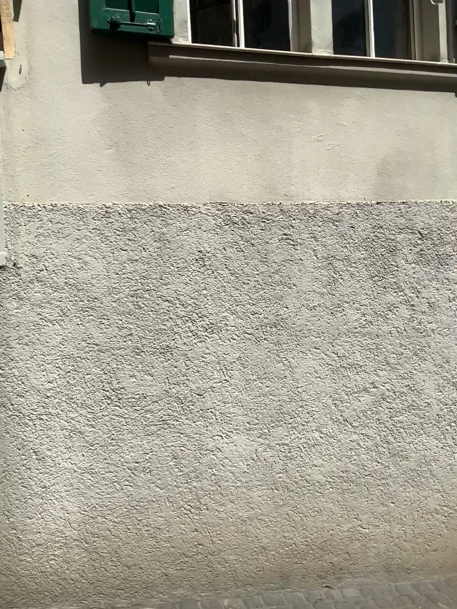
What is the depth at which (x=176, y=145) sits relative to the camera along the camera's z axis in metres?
2.46

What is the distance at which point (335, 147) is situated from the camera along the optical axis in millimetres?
2674

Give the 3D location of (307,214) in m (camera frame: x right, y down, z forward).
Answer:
(0.40, -0.46, 2.64)

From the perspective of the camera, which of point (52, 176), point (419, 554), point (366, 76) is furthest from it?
point (419, 554)

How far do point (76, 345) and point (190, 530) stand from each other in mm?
1079

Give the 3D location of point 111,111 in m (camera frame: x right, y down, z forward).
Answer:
(-0.55, -0.89, 2.37)

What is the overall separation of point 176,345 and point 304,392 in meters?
0.73

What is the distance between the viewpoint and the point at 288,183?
2.61m

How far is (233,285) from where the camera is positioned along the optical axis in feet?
8.35

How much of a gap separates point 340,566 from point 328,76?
8.53ft

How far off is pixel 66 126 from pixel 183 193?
605 mm

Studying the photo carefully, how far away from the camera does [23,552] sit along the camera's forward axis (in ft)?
7.60

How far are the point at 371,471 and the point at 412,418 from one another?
1.21 feet

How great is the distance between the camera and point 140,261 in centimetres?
242

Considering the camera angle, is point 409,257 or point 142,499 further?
point 409,257

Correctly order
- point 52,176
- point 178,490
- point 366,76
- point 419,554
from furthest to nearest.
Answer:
point 419,554, point 366,76, point 178,490, point 52,176

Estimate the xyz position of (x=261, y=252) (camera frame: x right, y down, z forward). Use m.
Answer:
(0.16, -0.26, 2.58)

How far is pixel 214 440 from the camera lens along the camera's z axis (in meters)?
2.54

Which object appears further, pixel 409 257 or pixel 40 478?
pixel 409 257

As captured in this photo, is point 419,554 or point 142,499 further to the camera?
point 419,554

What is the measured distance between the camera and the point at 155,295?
244 cm

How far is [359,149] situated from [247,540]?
2.12 m

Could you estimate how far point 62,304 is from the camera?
7.66 feet
